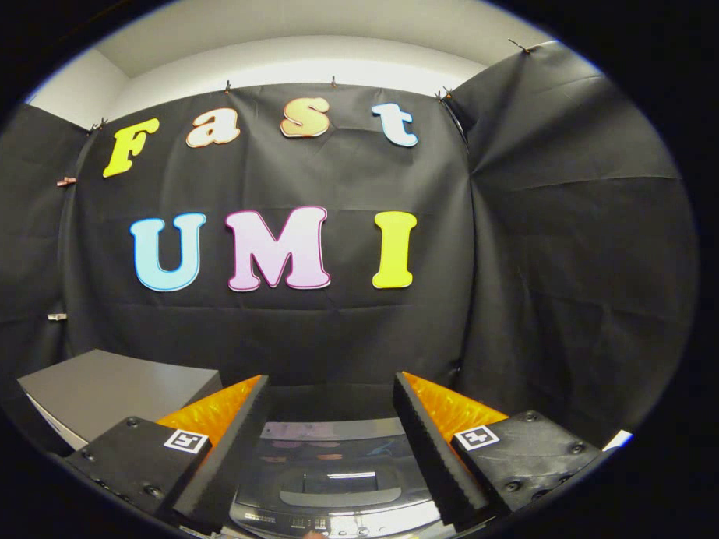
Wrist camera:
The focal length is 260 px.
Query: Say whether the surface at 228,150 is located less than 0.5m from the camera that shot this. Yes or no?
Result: no
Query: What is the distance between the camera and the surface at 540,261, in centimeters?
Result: 66.9cm
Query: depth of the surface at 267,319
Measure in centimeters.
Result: 82.6cm
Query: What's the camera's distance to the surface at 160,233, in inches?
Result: 28.7in
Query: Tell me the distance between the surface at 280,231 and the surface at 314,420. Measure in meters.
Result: 0.855m
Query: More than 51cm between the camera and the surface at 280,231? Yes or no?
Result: yes
